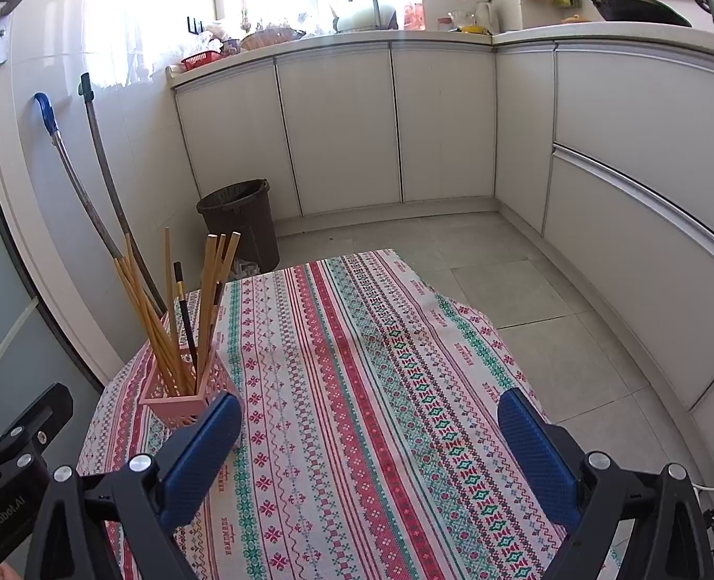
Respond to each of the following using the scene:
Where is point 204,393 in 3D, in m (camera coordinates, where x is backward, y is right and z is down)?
(-0.253, -0.137, 0.090)

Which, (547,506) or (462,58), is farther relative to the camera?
(462,58)

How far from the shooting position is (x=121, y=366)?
18.99 inches

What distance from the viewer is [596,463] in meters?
0.054

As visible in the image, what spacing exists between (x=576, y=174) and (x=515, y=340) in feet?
1.597

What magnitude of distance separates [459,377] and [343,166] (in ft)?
3.244

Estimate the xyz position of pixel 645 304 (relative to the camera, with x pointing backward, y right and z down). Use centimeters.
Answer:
(-50.2, 64.3, 2.2)

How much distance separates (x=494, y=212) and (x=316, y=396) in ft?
4.012

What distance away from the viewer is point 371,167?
1.154 meters

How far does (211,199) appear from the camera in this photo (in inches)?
40.97

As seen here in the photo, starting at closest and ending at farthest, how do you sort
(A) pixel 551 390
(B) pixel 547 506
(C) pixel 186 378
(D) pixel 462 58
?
1. (B) pixel 547 506
2. (C) pixel 186 378
3. (A) pixel 551 390
4. (D) pixel 462 58

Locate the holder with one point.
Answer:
(186, 394)

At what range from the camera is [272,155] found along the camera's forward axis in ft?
3.583

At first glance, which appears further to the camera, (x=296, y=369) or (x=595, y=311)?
(x=595, y=311)

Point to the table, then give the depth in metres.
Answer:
[460, 316], 0.440 metres

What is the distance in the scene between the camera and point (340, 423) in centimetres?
32.3

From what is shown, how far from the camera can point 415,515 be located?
0.753ft

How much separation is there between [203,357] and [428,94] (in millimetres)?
1130

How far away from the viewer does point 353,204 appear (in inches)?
48.99
